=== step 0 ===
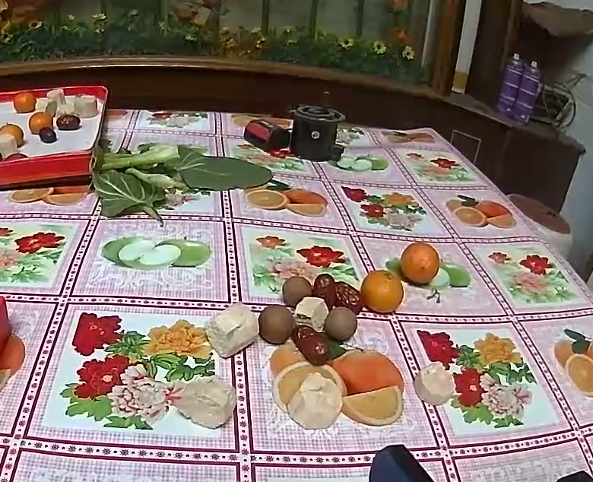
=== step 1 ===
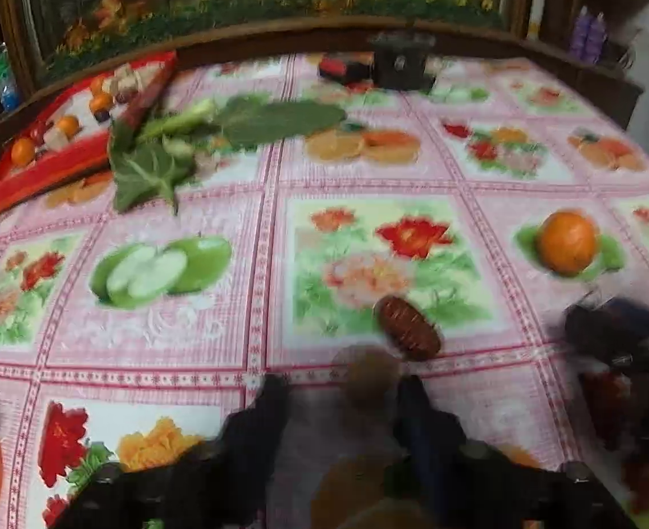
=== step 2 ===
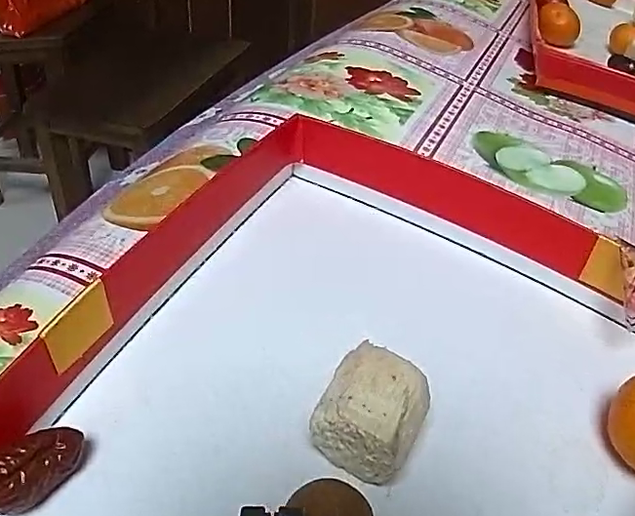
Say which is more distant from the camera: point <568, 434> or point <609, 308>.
point <609, 308>
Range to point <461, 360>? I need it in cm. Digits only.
18.9
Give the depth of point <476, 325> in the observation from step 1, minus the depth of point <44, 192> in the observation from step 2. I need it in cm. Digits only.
-133.0
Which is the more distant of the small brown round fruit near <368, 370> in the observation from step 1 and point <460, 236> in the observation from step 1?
point <460, 236> in the observation from step 1
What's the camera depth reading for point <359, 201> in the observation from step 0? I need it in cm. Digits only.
52.5
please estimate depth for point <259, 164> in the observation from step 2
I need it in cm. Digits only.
22.3
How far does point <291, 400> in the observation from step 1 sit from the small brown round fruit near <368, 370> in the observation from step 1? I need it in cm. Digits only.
3.2
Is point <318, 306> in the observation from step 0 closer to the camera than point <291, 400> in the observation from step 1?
No.
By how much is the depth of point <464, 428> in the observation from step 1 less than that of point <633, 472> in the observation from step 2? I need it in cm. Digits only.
5.0
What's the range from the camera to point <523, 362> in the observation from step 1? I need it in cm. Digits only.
12.9
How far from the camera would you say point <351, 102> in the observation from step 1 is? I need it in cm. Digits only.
31.9
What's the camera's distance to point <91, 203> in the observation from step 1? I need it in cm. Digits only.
22.9
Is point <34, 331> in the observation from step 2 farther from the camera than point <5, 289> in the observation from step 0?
No.
